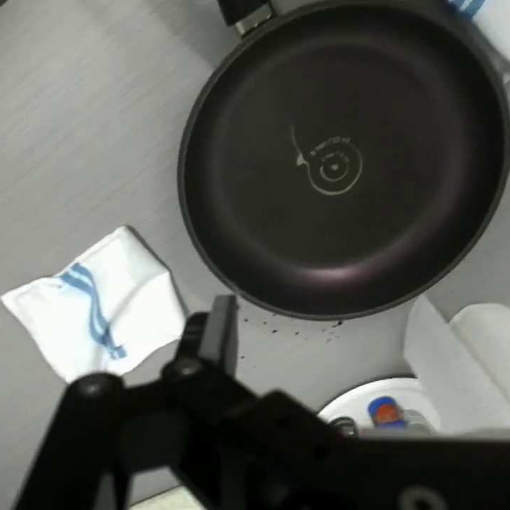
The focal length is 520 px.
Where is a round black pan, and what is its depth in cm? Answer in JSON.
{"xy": [346, 144], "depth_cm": 49.8}
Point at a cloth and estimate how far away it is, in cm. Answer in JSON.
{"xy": [100, 314], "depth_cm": 55.0}
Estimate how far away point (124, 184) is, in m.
0.505
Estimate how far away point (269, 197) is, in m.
0.511
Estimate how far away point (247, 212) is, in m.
0.514
